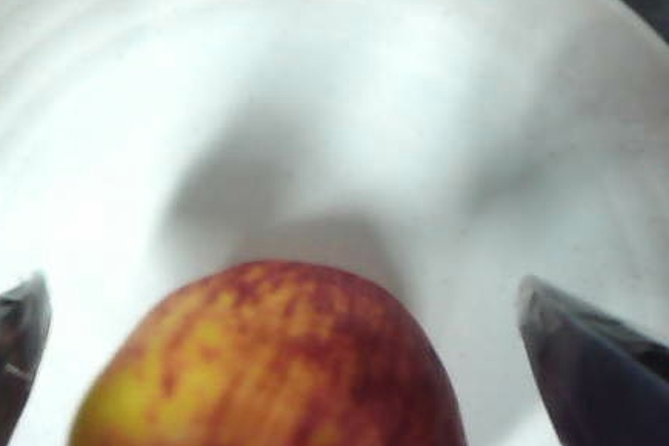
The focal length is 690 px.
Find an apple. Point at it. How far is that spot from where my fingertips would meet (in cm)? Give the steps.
Where the fingertips would meet: at (286, 296), depth ≈ 13.4 cm
Apple: at (272, 403), depth ≈ 9.7 cm
Ahead = object depth − fingertip depth = 9.7 − 13.4 = -3.7 cm
Right of the fingertips ≈ -0.2 cm
Down from the fingertips ≈ 0.8 cm
Total distance = √(ahead² + right² + down²) = √((-3.7)² + (-0.2)² + 0.8²) = 3.8 cm
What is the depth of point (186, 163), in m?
0.166
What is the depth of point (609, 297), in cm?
15.1
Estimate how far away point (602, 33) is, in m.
0.133
